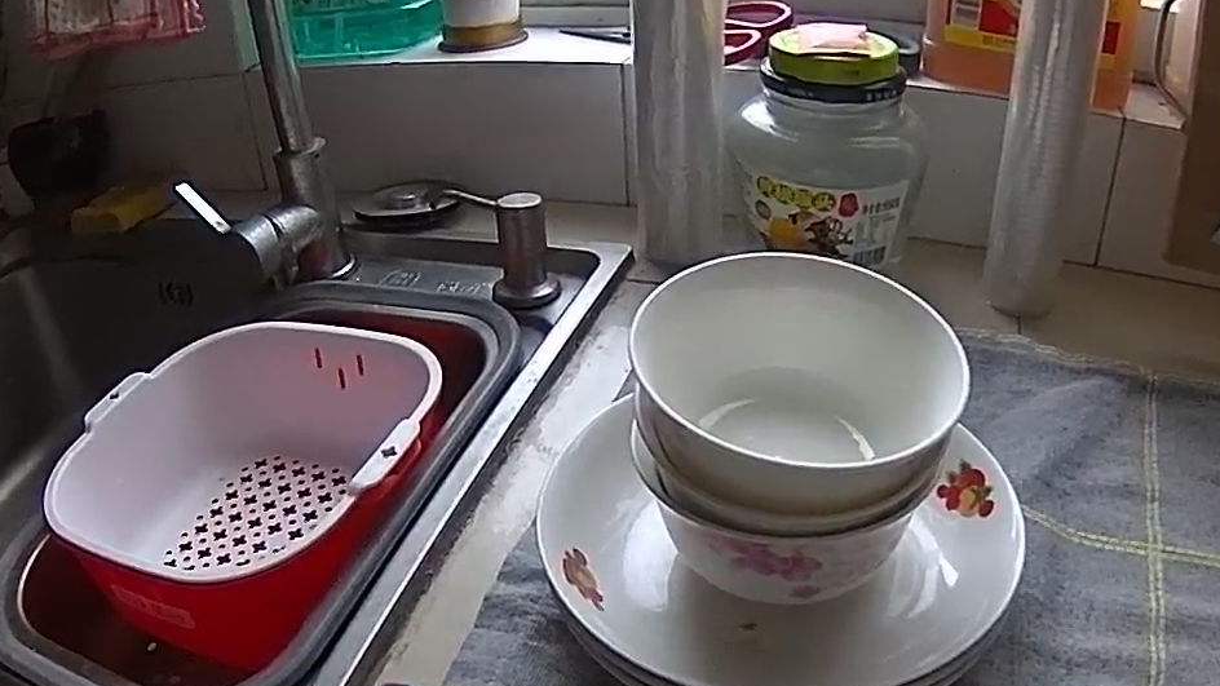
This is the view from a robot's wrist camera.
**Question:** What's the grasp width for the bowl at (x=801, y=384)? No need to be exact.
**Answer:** 0.11 m or so.

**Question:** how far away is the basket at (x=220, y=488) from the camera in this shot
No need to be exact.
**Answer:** Its depth is about 0.51 m.

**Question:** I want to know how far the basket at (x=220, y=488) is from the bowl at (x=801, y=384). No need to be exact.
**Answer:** 0.37 m or so.

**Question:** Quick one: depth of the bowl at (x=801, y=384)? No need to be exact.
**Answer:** Roughly 0.36 m.

